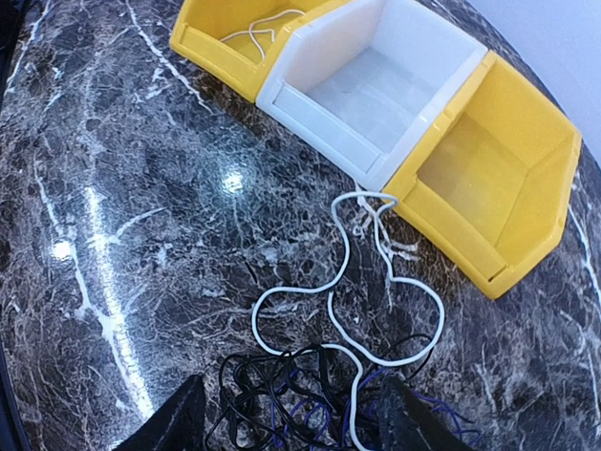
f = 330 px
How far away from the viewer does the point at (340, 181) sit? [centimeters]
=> I'd estimate 26.1 centimeters.
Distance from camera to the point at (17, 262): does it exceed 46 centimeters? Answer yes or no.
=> no
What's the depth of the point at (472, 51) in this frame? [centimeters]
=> 24.3 centimeters from the camera.
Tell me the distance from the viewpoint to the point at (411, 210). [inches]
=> Maybe 8.6 inches.
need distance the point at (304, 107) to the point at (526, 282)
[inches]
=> About 9.8 inches, straight-line.
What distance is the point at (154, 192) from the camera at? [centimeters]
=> I'd estimate 24.1 centimeters.
